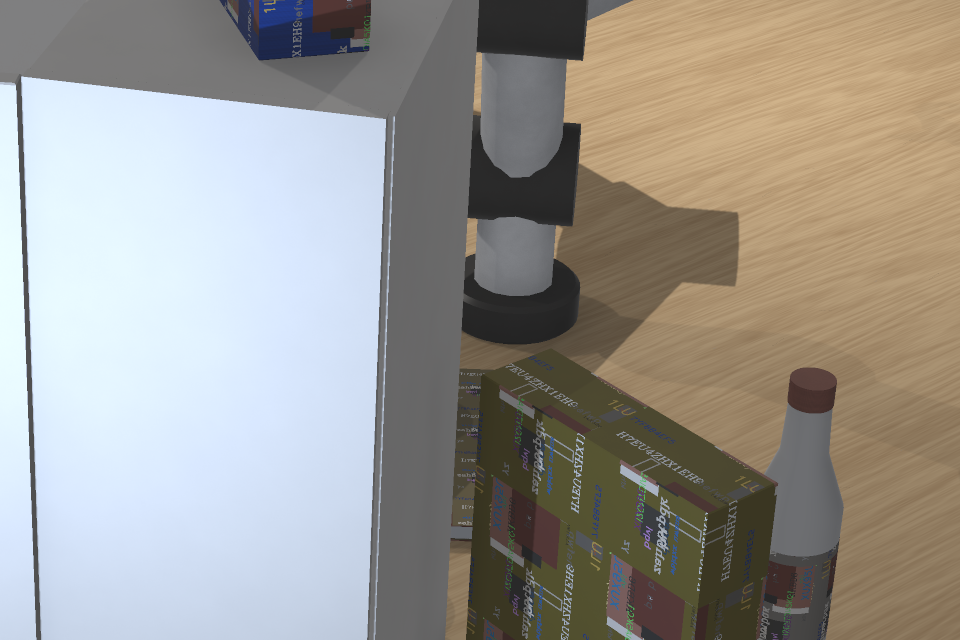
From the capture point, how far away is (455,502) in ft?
6.368

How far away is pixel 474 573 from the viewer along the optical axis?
166.2cm

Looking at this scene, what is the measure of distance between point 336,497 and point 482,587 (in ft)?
0.783

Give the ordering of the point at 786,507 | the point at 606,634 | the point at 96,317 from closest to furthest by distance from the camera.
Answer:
the point at 96,317 → the point at 606,634 → the point at 786,507

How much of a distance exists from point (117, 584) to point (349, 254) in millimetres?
262

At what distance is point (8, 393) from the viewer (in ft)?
4.721

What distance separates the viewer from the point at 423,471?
1603 millimetres

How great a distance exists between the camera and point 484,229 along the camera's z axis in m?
2.170

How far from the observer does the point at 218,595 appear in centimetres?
149.1

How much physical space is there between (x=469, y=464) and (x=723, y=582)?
1.654ft

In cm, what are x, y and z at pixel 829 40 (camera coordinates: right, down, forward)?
(37.1, -29.7, 280.4)

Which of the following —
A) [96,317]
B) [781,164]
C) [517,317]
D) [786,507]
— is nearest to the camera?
[96,317]

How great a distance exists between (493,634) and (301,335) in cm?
34.1

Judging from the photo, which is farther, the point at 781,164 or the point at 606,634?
the point at 781,164

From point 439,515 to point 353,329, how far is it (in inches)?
13.07

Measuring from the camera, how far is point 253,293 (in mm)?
1395

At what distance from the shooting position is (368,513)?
4.749ft

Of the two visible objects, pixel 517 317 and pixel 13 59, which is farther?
pixel 517 317

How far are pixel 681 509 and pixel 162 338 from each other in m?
0.308

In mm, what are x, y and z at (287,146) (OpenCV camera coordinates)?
(-99, -89, 1351)

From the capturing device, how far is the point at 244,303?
1.399 metres

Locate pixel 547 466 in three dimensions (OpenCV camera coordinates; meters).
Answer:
(0.040, 0.087, 1.572)
